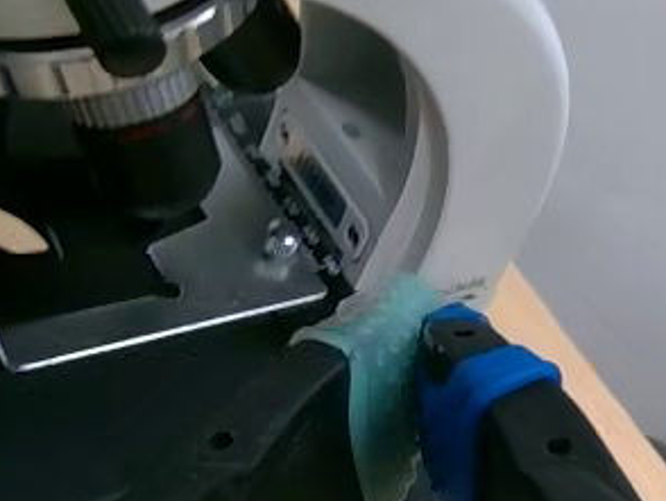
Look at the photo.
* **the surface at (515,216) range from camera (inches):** 9
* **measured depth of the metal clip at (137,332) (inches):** 7
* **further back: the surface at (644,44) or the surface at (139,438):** surface at (644,44)
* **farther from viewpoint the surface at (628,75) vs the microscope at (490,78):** surface at (628,75)
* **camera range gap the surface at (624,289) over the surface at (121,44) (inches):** 43
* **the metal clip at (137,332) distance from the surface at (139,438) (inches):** 1
